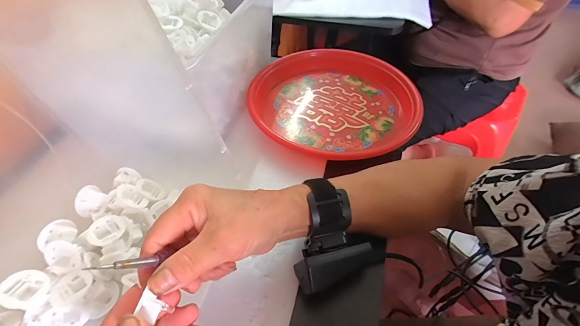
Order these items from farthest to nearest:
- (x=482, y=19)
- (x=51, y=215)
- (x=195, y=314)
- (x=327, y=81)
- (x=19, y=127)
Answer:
(x=482, y=19) → (x=327, y=81) → (x=51, y=215) → (x=19, y=127) → (x=195, y=314)

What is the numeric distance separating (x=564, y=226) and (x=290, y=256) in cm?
21.7

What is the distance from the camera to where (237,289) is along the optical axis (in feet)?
0.915

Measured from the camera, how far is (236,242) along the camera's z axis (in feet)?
0.674

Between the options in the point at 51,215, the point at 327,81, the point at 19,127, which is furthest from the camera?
the point at 327,81

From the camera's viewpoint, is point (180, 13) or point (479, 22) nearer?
point (180, 13)

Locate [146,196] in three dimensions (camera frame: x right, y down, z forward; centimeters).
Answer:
(-15.6, 3.6, 31.8)

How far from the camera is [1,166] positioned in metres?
0.242

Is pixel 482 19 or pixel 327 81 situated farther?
pixel 482 19

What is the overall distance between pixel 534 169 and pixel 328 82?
0.302 m

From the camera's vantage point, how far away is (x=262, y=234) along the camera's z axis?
0.221 m

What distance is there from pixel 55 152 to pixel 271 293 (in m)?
0.246

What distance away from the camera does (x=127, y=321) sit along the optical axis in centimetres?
17.7

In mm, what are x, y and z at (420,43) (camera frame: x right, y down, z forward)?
(331, -304, 746)

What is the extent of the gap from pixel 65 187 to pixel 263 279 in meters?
0.215

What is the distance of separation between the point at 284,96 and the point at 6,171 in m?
0.329

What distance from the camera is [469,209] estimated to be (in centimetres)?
28.3

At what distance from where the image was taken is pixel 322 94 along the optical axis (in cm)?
45.5

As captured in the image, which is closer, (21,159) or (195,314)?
(195,314)

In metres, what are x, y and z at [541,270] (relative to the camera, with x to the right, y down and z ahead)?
(0.195, 0.083, 0.227)

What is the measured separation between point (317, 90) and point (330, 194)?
250 millimetres

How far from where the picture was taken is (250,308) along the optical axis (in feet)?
0.880

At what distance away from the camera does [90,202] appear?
30.3 centimetres
